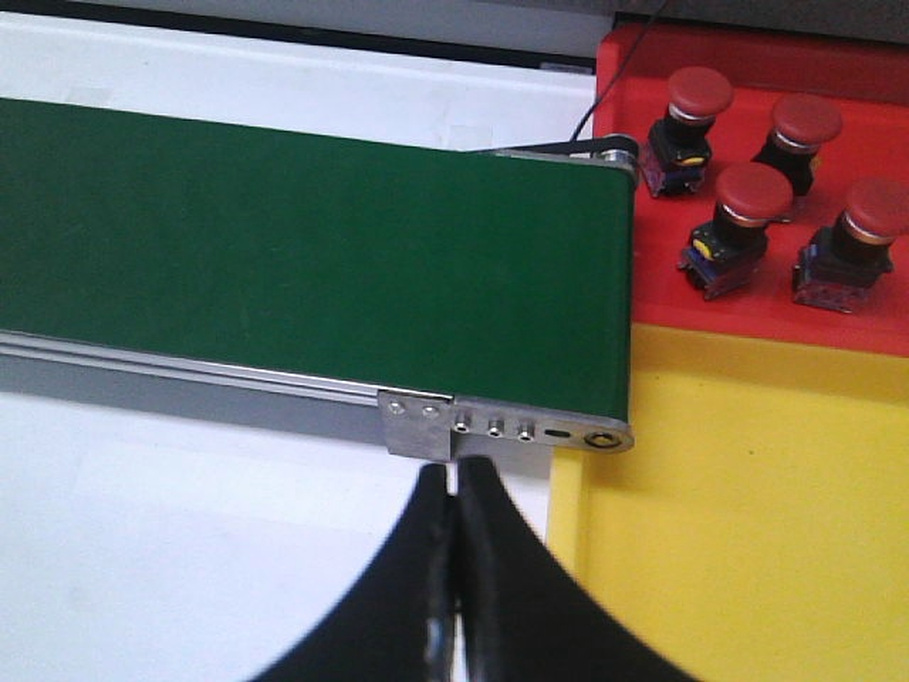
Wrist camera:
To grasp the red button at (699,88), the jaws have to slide right.
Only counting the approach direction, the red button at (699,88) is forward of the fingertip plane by 324mm.
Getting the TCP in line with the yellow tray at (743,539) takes 137mm to the right and 145mm down.
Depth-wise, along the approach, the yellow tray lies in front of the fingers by 185mm.
